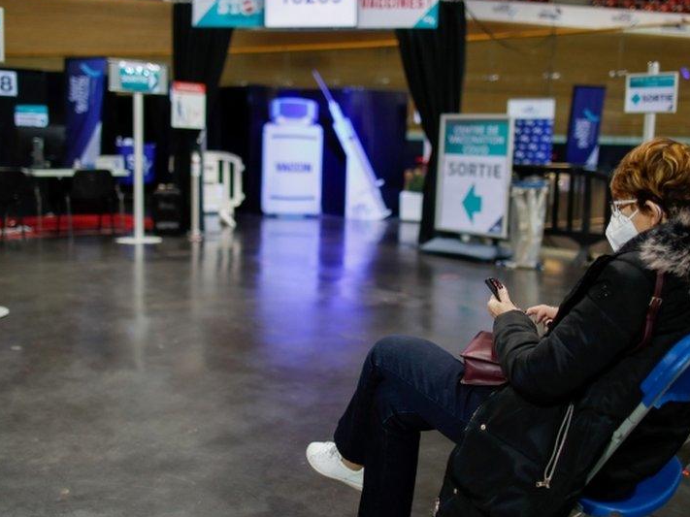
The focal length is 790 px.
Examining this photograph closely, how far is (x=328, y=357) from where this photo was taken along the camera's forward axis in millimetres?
4265

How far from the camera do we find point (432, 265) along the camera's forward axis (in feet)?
25.0

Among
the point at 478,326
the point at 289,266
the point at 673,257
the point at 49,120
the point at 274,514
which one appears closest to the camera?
the point at 673,257

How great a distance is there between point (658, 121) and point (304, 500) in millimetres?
9373

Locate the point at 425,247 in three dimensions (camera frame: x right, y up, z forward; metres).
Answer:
(0.85, 0.11, 8.36)

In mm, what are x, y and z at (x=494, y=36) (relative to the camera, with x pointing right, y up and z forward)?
(2201, 3273, 11589)

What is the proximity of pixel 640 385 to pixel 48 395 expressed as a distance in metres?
2.78

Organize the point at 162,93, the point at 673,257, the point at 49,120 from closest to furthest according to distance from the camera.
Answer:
the point at 673,257 → the point at 162,93 → the point at 49,120

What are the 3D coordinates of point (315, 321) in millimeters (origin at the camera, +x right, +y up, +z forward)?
(-185, -403, 5078)

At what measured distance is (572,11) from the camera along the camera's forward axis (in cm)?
1156

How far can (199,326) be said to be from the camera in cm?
492

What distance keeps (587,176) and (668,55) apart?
338 centimetres

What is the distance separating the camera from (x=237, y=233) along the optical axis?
9.80 metres

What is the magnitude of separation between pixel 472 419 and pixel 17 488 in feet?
5.41

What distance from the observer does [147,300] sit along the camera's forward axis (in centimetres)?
565

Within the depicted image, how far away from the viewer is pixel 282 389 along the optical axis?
3.71 metres

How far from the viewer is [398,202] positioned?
40.5 feet

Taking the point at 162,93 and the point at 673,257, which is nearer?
the point at 673,257

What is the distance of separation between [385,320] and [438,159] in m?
3.68

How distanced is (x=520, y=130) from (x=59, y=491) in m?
6.67

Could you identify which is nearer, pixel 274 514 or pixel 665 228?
pixel 665 228

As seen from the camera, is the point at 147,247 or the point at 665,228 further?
the point at 147,247

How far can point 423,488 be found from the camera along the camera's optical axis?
8.84ft
